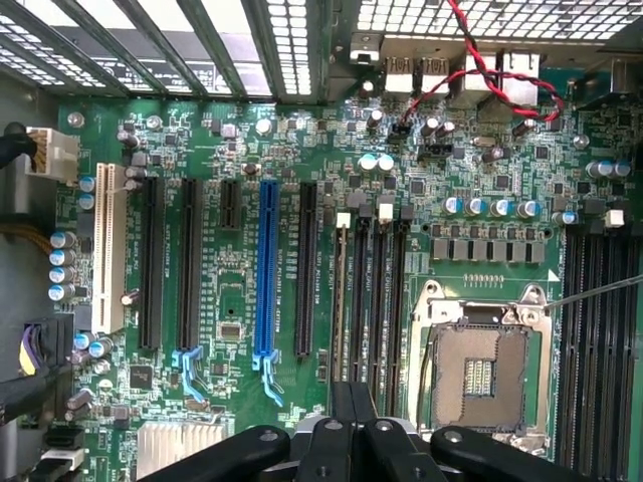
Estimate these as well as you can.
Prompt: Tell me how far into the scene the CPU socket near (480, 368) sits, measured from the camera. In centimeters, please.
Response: I'd estimate 21.4 centimeters.

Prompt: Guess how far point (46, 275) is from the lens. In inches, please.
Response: Roughly 8.2 inches from the viewpoint.

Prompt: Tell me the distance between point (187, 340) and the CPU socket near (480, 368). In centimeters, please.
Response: Roughly 15.7 centimeters in a straight line.

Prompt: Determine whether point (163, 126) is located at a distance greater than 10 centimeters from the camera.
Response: Yes.

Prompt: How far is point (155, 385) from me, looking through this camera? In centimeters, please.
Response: 21.4 centimeters from the camera.

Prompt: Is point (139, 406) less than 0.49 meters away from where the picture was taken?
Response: Yes.

